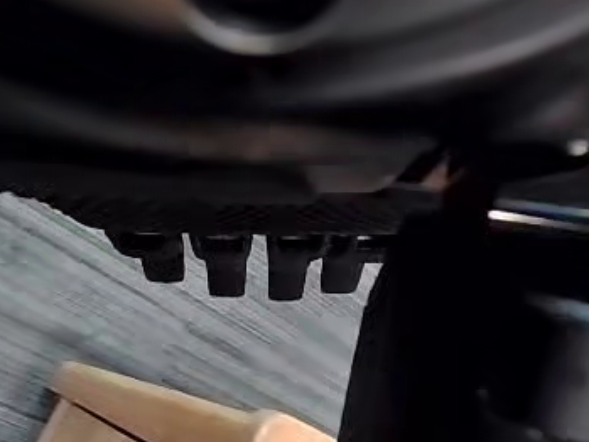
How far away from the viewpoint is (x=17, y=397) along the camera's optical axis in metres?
0.557

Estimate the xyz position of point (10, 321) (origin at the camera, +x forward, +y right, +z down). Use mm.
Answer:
(566, -335, 117)

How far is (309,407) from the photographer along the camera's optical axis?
2.740ft

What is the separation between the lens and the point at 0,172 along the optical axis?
58mm

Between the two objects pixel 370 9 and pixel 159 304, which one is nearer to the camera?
pixel 370 9

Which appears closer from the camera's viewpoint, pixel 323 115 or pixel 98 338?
pixel 323 115

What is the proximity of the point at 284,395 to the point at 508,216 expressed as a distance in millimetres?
803

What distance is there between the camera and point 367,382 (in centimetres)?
6.3

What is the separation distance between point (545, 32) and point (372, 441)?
0.044 m

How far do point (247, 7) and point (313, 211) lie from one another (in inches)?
1.31

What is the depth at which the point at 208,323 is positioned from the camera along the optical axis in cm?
72.3

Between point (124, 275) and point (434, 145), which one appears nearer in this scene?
point (434, 145)

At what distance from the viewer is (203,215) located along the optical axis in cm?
7.9

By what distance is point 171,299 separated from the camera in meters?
0.692

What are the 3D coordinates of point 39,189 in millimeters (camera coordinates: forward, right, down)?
(62, -32, -4)

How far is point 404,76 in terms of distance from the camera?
0.159 feet

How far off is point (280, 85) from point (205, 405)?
262 mm

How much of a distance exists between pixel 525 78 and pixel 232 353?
0.734 meters

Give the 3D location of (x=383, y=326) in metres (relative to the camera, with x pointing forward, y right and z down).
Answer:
(0.062, 0.011, 0.013)

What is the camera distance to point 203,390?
0.707m

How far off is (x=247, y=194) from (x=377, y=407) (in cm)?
3.0
